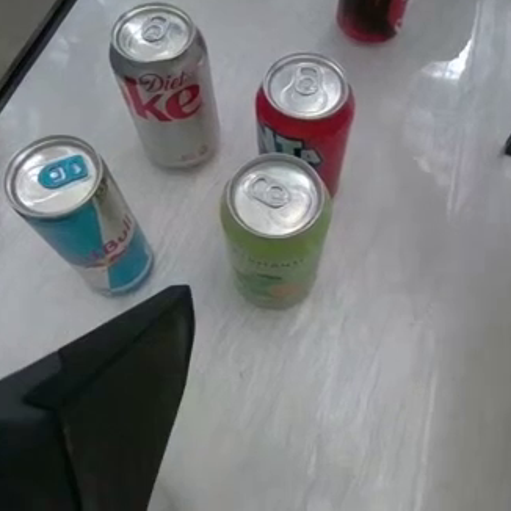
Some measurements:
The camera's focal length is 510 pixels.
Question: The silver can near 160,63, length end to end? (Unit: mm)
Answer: 126

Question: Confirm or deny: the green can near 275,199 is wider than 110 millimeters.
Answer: no

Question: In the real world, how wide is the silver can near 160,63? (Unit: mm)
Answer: 60

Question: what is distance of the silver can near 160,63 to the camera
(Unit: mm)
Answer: 324

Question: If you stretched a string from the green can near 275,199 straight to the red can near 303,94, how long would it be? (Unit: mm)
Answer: 76

